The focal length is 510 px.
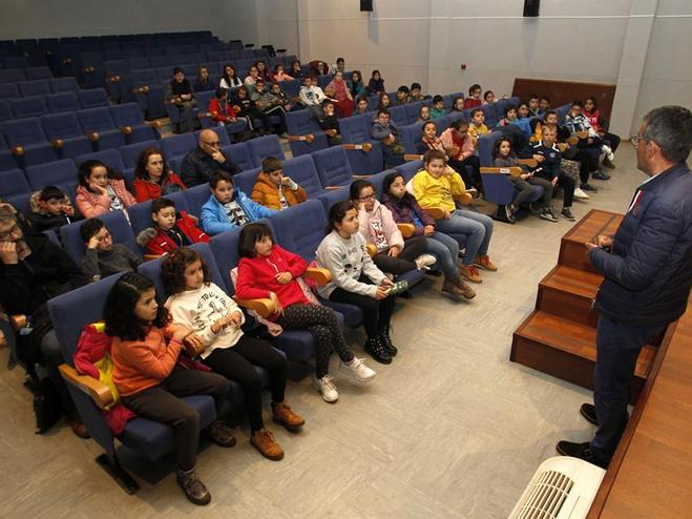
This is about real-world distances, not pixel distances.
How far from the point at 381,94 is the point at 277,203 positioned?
4.24 m

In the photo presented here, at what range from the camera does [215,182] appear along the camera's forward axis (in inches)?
134

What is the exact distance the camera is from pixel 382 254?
3.23 m

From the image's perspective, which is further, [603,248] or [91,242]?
[91,242]

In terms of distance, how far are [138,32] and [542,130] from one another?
9.62 meters

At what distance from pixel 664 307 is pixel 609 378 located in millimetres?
360

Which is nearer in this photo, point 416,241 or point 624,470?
point 624,470

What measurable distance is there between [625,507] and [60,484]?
2.20 meters

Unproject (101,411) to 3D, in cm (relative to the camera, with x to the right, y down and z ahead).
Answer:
(-98, 61, 203)

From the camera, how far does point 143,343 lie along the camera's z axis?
79.5 inches

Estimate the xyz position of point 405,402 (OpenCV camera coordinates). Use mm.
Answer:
(314, 751, 2654)

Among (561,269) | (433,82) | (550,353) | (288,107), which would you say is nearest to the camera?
(550,353)

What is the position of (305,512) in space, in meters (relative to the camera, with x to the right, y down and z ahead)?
(-0.17, 1.02, 2.05)

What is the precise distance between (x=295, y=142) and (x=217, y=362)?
388 centimetres

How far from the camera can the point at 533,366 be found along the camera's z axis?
292 centimetres

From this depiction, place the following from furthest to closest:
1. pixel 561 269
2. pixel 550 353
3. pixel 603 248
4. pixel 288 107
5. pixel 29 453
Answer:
pixel 288 107
pixel 561 269
pixel 550 353
pixel 29 453
pixel 603 248

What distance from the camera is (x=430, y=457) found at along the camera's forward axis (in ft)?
7.59

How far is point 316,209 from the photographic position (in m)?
3.28

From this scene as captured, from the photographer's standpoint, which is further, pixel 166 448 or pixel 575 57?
pixel 575 57

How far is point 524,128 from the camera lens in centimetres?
582

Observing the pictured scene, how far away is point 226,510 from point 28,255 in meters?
1.65

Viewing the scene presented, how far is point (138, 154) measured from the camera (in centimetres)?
445

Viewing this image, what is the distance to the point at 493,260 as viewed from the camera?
4257mm
